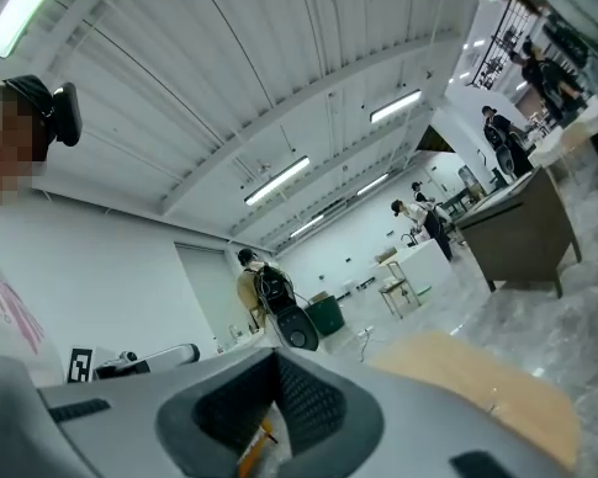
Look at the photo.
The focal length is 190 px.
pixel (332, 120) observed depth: 2.6 m
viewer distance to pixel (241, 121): 1.8 m
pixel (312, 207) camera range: 4.8 m
